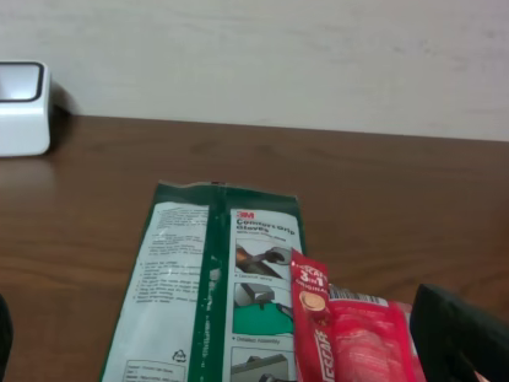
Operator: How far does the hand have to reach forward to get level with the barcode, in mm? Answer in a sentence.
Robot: I'd say 152mm.
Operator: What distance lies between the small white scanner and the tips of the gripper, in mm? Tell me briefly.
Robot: Close to 439mm.
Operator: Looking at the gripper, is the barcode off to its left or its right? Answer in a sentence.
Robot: It's right for the barcode.
